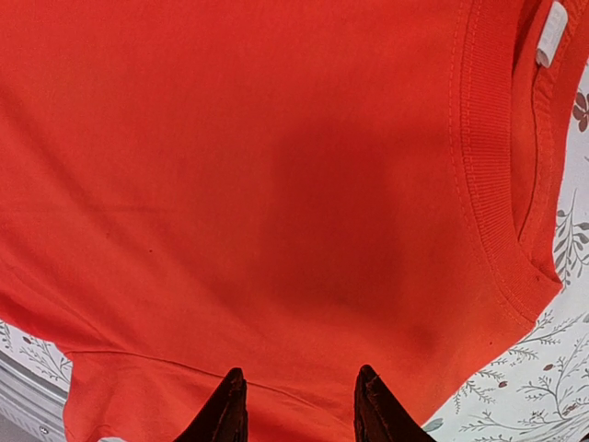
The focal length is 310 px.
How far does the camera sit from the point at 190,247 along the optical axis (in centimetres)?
11.4

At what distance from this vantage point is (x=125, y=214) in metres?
0.111

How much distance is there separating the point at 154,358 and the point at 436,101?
161 millimetres

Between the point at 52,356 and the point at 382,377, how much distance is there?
0.648 ft

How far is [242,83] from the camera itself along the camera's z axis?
9.5 cm

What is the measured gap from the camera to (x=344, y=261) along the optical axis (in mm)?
113

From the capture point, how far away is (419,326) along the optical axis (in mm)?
120

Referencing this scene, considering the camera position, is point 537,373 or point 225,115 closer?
point 225,115

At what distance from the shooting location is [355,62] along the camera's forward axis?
0.092 metres

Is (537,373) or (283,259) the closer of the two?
(283,259)

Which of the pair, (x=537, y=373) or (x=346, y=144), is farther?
(x=537, y=373)

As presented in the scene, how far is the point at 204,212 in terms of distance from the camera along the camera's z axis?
0.109 m

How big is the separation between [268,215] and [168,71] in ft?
0.204

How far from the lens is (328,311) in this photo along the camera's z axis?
0.120m

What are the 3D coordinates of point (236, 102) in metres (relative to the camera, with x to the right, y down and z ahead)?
(-0.020, -0.038, 0.097)

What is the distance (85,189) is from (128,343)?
0.075 m

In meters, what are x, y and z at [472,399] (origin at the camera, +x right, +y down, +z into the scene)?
(0.103, 0.105, 0.143)
